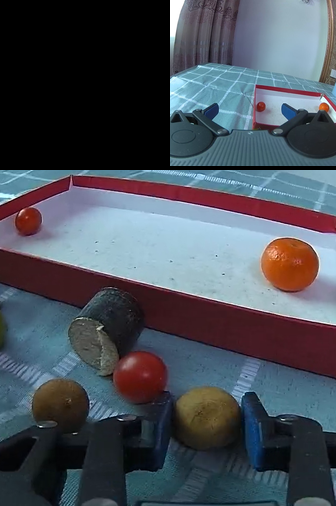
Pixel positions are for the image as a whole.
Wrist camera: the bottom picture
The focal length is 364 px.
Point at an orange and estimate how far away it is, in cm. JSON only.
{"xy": [289, 264], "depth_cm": 25.6}
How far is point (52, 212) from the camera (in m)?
0.363
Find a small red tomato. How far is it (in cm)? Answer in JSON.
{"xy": [27, 220], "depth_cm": 30.5}
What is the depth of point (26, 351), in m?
0.192
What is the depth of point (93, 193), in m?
0.386
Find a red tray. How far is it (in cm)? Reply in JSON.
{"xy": [191, 316], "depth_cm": 19.9}
